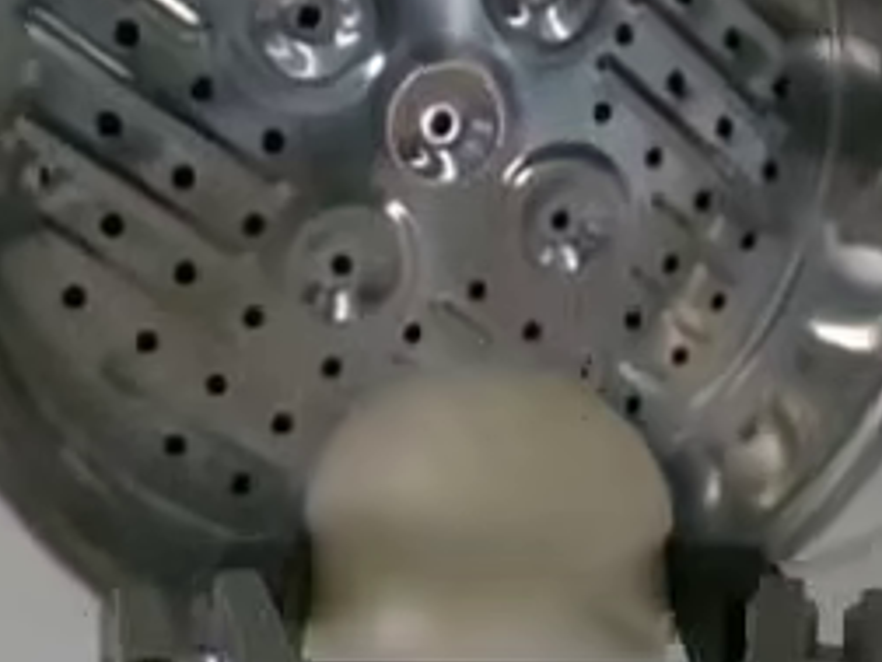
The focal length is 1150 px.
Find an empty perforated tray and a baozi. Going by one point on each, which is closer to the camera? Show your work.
Empty perforated tray: pixel (442, 92), depth: about 33.9 cm
Baozi: pixel (491, 513), depth: about 22.7 cm
Depths: 22.7 < 33.9
Closer: baozi
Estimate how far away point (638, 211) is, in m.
0.37
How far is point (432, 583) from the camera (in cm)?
22.3
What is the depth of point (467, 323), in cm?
35.8
